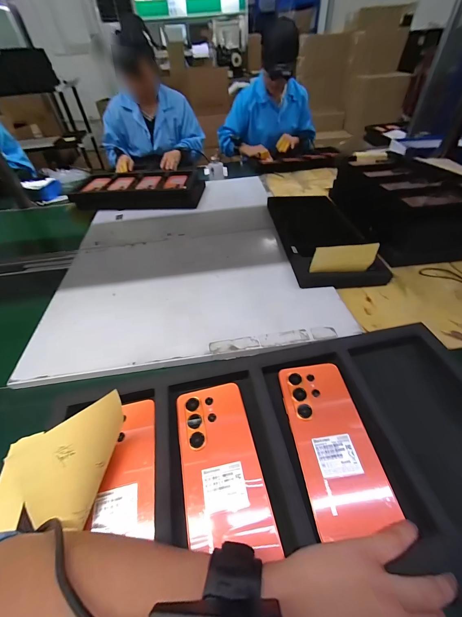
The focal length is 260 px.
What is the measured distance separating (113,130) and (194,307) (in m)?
1.30

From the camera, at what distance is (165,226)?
2.967 feet

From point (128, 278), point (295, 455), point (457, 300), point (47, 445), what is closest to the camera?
point (47, 445)

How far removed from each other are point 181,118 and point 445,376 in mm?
1713

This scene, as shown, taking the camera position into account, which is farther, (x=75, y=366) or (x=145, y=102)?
(x=145, y=102)

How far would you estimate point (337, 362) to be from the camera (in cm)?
32.6

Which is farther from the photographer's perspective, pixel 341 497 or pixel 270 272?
pixel 270 272

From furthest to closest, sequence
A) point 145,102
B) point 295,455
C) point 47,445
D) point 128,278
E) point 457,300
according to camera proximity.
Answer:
point 145,102 → point 128,278 → point 457,300 → point 295,455 → point 47,445

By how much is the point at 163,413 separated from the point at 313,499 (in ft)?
0.56

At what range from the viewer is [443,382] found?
0.30m

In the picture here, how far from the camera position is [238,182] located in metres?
1.19

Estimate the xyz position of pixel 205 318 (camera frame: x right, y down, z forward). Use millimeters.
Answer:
(-79, 32, 783)

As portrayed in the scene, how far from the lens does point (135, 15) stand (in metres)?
1.08

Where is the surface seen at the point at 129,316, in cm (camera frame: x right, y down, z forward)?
(-28.9, 2.3, 72.8)

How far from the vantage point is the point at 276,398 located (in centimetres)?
30.8

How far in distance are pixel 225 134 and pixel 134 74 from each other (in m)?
0.51

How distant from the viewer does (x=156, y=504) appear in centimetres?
23.2

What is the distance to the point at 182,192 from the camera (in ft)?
3.32

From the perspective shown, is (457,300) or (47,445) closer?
(47,445)

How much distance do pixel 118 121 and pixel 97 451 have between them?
173.3 cm

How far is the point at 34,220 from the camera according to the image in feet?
3.89

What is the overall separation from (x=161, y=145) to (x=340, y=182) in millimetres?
1053

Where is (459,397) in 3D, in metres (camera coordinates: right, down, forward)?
(0.255, 0.099, 0.285)
